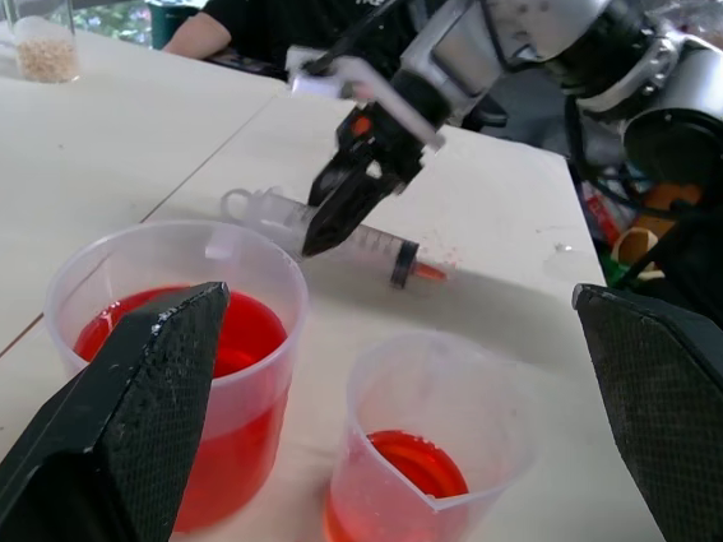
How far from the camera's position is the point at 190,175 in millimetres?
442

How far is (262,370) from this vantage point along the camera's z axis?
16.8 centimetres

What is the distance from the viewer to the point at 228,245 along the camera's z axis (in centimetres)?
22.5

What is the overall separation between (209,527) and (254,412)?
75mm

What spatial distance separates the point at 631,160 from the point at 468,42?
0.134 metres

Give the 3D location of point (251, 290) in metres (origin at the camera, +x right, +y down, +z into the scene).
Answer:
(-0.050, 0.009, 0.228)

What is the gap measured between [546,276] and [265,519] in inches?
12.27

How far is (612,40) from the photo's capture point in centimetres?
28.6

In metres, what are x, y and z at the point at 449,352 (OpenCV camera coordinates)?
(0.039, 0.037, 0.225)

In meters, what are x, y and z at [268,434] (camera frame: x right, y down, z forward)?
(-0.039, 0.068, 0.209)

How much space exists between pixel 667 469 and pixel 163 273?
205 millimetres

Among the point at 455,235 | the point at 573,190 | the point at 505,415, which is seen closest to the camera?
the point at 505,415

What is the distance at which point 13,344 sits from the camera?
26.7 cm

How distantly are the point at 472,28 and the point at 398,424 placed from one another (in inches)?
8.98

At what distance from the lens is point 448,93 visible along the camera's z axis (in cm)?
30.9

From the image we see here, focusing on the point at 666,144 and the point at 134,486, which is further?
the point at 666,144

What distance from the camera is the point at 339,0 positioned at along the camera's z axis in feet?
3.293

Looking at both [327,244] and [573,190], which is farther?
[573,190]

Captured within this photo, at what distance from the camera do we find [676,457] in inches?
2.81

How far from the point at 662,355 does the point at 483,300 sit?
0.317 m

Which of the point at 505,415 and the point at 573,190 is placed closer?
the point at 505,415

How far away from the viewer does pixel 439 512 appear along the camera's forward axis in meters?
0.177

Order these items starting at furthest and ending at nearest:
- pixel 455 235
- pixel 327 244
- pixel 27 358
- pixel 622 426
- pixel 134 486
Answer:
1. pixel 455 235
2. pixel 327 244
3. pixel 27 358
4. pixel 622 426
5. pixel 134 486
